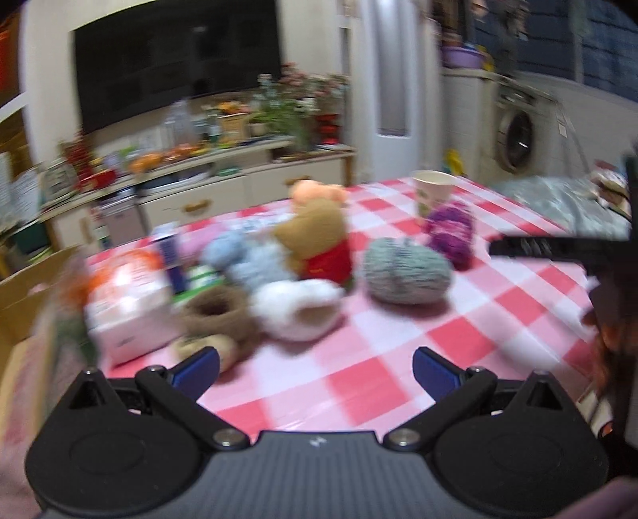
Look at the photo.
In this image, which is closer: the spot at pixel (517, 195) or the spot at pixel (373, 279)?

spot at pixel (373, 279)

Who is nearer to the camera, the spot at pixel (93, 149) or the spot at pixel (314, 270)?

spot at pixel (314, 270)

Estimate the distance from the camera to the spot at pixel (113, 150). Use m. Leave out the unit.

1.226

Tell me which of the spot at pixel (172, 121) and the spot at pixel (492, 354) sits nearer to the lens.

spot at pixel (492, 354)

Give an estimate of the distance between the spot at pixel (113, 150) and the spot at pixel (93, 149). Use m. Leave out the unit.

0.130

